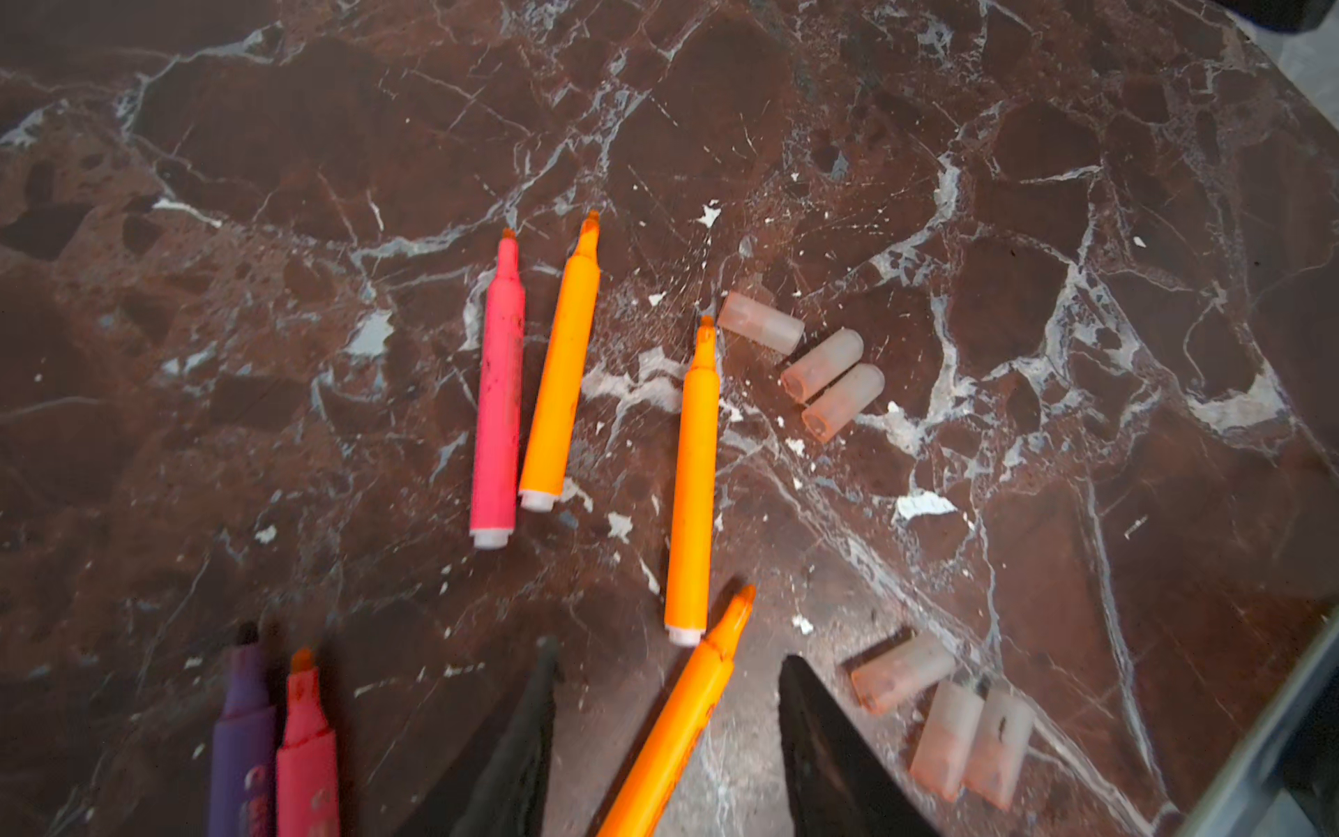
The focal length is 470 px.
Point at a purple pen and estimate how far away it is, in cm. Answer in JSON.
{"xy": [244, 730], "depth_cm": 14.6}
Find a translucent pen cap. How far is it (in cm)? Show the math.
Pixel: (755, 321)
Opposite edges: (723, 307), (799, 340)
Size in pixels = √((799 - 723)² + (340 - 307)²) = 83 px
Physical size ≈ 3.6 cm
Distance from the camera = focal length · physical size / size in pixels = 470 · 3.6 / 83 = 20.4 cm
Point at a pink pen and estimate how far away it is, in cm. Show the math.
Pixel: (504, 321)
Opposite edges: (491, 548), (511, 231)
Size in pixels = √((511 - 491)² + (548 - 231)²) = 318 px
Physical size ≈ 12.2 cm
Distance from the camera = focal length · physical size / size in pixels = 470 · 12.2 / 318 = 18.0 cm
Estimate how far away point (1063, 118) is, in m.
0.275
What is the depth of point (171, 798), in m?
0.149
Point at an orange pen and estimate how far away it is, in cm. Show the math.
Pixel: (565, 361)
Opposite edges: (536, 511), (592, 212)
Size in pixels = √((592 - 536)² + (511 - 212)²) = 304 px
Physical size ≈ 12.2 cm
Distance from the camera = focal length · physical size / size in pixels = 470 · 12.2 / 304 = 18.9 cm
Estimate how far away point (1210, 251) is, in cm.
26.5
